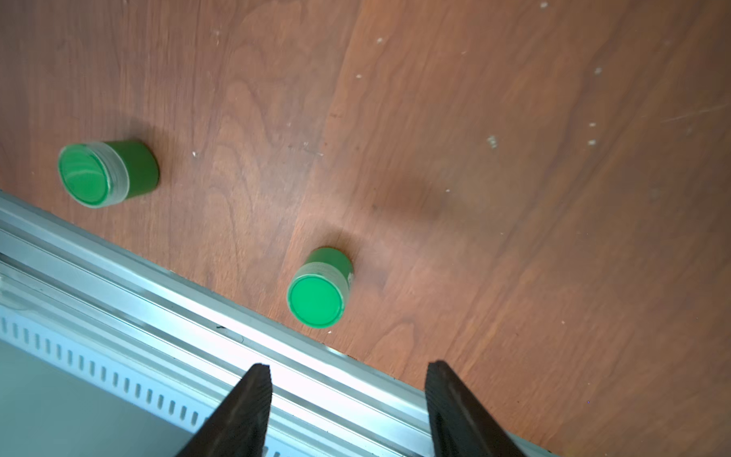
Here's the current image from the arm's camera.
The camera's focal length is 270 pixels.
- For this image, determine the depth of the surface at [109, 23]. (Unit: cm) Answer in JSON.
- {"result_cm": 14.6}
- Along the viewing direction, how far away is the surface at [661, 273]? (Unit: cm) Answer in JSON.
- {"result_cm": 15.5}
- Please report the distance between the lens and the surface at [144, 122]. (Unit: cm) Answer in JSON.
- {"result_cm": 16.0}
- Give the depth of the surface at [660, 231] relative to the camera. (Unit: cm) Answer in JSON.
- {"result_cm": 14.9}
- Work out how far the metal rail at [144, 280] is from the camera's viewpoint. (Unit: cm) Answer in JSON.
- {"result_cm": 19.5}
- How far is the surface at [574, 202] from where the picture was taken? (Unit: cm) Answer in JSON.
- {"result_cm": 14.9}
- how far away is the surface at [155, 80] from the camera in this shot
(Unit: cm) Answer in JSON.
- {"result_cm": 15.2}
